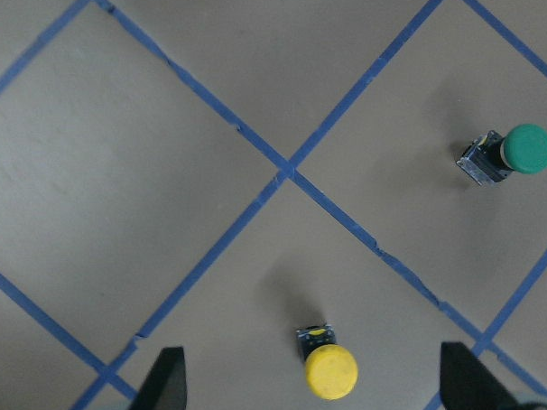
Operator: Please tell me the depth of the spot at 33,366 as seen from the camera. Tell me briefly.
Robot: Around 36.7 cm.
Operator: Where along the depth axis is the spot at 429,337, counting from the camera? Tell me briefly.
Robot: Maybe 38.2 cm.
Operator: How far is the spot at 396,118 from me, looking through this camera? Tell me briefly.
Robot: It's 38.9 cm away.
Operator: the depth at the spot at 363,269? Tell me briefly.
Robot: Somewhere near 38.2 cm.
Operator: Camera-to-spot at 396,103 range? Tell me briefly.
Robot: It's about 39.0 cm away.
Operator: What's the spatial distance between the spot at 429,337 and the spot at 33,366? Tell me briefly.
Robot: About 35.2 cm, straight-line.
